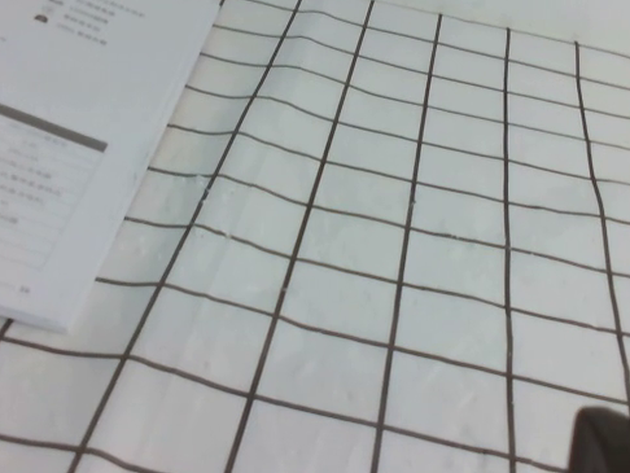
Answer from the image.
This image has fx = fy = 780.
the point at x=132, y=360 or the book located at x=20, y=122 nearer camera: the point at x=132, y=360
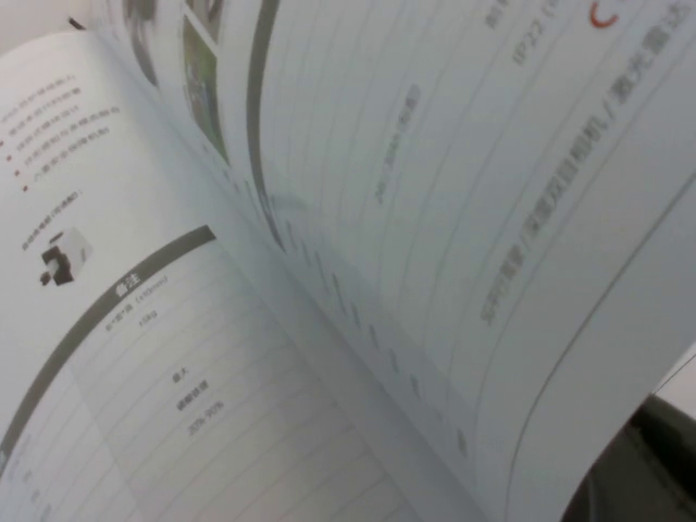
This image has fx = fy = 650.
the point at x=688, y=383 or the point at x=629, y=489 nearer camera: the point at x=629, y=489
